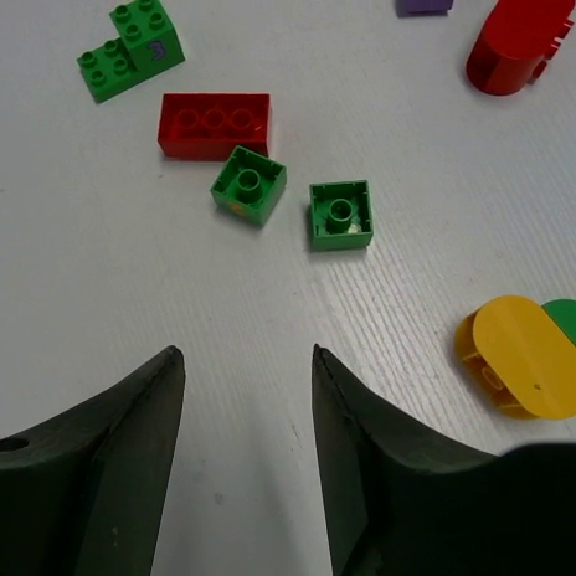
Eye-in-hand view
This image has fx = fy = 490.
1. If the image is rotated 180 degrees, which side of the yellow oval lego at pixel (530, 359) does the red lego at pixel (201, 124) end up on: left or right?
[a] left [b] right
[b]
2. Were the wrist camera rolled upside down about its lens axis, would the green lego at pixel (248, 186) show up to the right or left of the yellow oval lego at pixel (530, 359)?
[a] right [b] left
[a]
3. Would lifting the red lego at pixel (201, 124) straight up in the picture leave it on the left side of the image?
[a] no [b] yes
[b]
